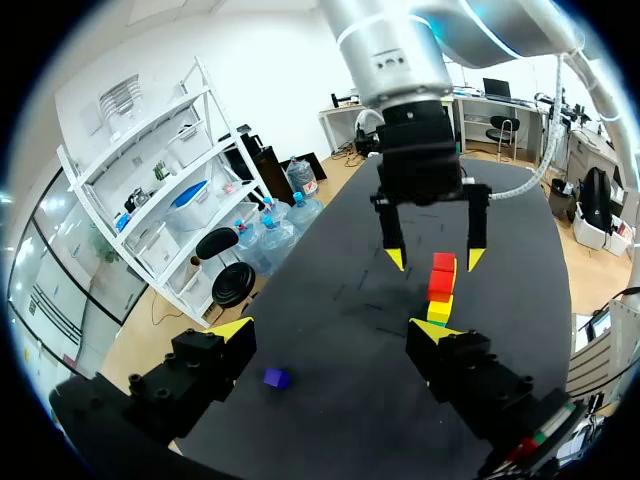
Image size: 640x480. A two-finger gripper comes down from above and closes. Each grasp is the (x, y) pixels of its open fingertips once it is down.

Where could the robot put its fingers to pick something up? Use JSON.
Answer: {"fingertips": [[264, 373], [296, 383]]}

